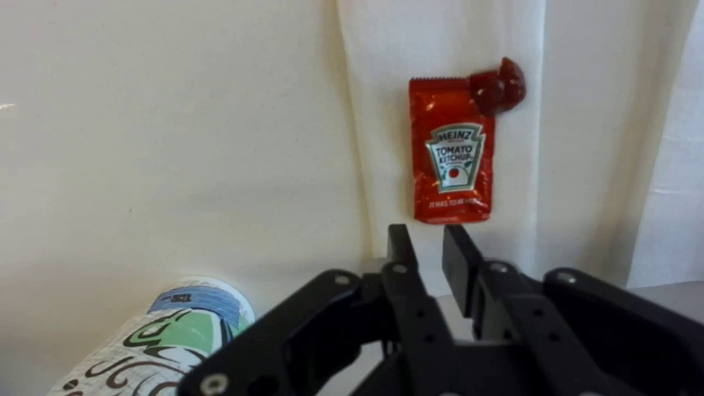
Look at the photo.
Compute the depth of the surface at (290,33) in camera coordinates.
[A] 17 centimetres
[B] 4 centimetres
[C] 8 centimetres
A
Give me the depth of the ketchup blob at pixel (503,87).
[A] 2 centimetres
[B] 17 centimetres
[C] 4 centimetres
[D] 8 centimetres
B
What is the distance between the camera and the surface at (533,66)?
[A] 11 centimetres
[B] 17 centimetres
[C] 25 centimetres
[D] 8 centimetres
B
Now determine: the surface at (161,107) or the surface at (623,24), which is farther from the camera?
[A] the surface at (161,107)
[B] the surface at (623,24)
A
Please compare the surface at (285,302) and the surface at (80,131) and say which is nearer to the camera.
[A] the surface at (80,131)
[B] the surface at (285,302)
B
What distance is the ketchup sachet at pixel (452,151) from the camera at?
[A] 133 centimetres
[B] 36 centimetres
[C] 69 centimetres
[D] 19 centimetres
D
